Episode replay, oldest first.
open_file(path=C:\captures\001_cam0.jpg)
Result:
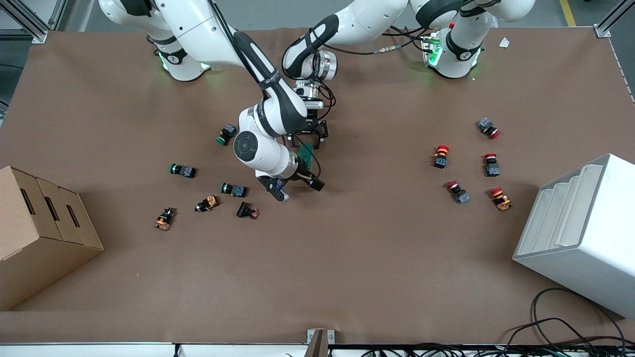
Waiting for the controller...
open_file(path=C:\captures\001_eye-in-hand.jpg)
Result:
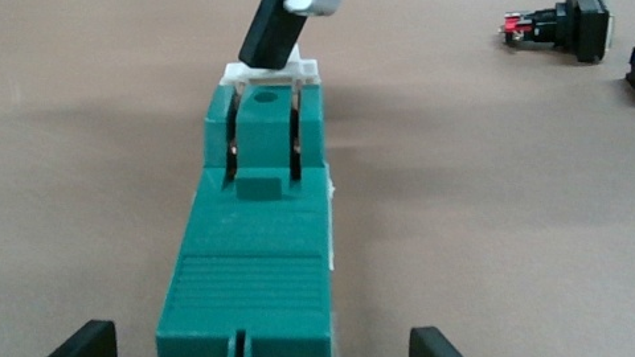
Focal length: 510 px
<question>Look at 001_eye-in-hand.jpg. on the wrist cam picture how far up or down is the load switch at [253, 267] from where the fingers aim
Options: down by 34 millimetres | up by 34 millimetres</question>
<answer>up by 34 millimetres</answer>
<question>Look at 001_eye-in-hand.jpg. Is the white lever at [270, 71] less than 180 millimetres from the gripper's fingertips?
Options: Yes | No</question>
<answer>Yes</answer>
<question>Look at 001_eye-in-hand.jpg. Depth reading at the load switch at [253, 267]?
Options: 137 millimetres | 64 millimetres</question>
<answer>137 millimetres</answer>
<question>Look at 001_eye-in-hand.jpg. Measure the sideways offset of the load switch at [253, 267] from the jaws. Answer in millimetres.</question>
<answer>left by 1 millimetre</answer>
